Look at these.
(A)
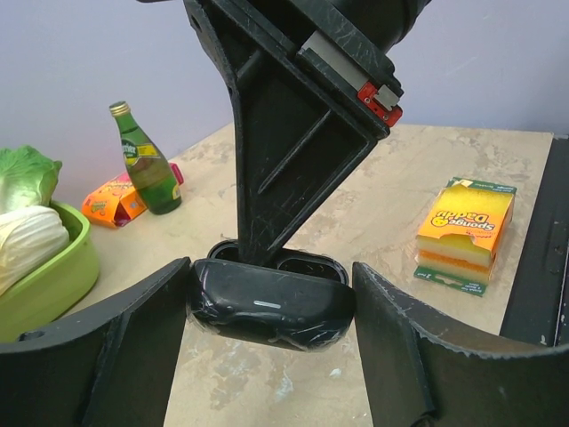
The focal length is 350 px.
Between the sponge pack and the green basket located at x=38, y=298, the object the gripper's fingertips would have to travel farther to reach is the green basket.
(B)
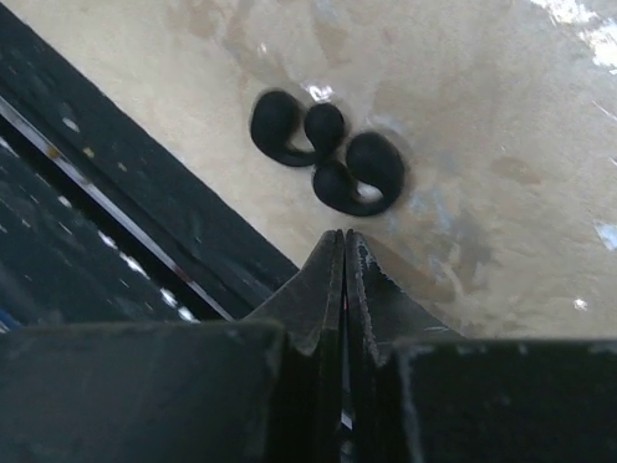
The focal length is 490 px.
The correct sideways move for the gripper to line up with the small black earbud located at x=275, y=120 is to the left.
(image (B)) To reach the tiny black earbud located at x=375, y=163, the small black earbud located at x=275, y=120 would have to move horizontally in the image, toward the right.
